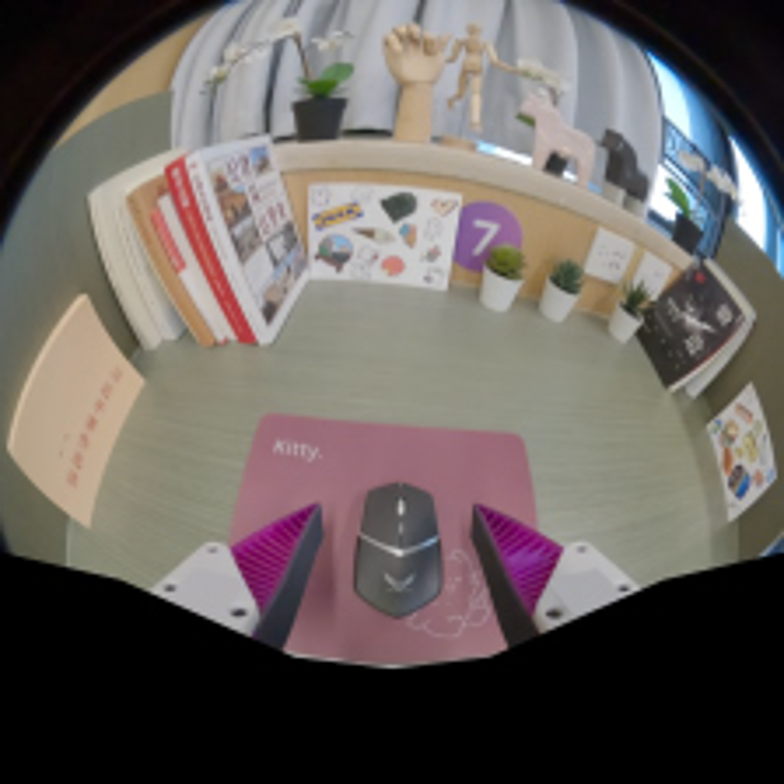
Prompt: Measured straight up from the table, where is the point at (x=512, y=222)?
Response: Approx. 0.125 m

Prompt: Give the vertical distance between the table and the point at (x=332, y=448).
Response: Approx. 0.000 m

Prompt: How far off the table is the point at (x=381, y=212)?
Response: Approx. 0.109 m

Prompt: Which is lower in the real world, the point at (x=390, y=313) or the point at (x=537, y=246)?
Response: The point at (x=390, y=313)

